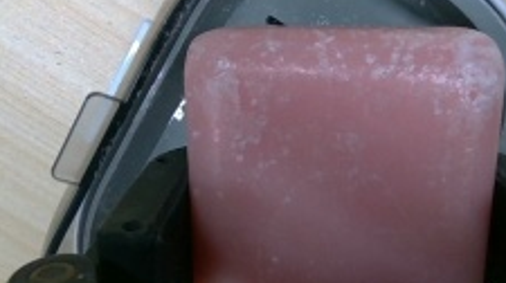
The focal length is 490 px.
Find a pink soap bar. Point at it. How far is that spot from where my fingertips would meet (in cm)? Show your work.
Where the fingertips would meet: at (330, 180), depth ≈ 11.2 cm
Pink soap bar: at (342, 117), depth ≈ 6.9 cm
Ahead = object depth − fingertip depth = 6.9 − 11.2 = -4.3 cm
Right of the fingertips ≈ -0.2 cm
Down from the fingertips ≈ -1.1 cm
Total distance = √(ahead² + right² + down²) = √((-4.3)² + (-0.2)² + (-1.1)²) = 4.4 cm
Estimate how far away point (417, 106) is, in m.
0.07
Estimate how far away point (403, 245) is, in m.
0.07
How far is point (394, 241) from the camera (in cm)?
7.3
